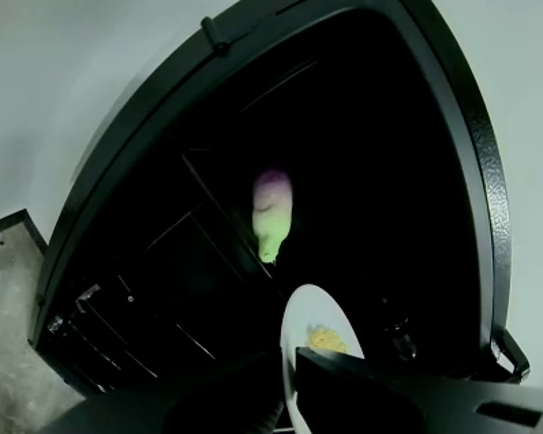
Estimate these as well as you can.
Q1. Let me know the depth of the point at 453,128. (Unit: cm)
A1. Relative to the camera, the point at 453,128 sits at a depth of 9 centimeters.

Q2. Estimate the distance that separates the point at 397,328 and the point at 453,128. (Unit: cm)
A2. A straight line from the point at 397,328 to the point at 453,128 would be 21 centimeters long.

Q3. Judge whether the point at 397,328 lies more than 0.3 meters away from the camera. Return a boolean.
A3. false

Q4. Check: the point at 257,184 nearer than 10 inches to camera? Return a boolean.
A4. true

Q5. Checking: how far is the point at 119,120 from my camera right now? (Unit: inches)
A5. The point at 119,120 has a depth from the camera of 4 inches.

